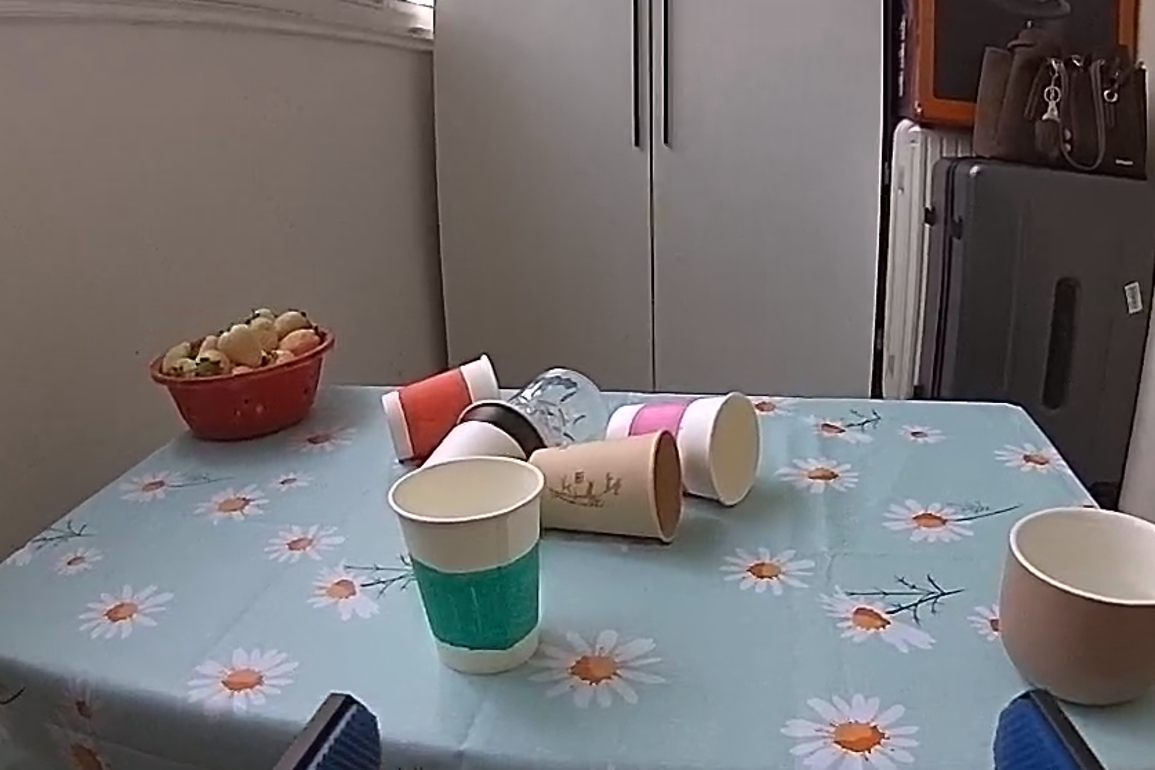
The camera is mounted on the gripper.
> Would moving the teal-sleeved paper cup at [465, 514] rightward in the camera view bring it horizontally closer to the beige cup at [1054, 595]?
yes
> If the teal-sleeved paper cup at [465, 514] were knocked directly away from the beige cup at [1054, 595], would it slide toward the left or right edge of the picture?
left
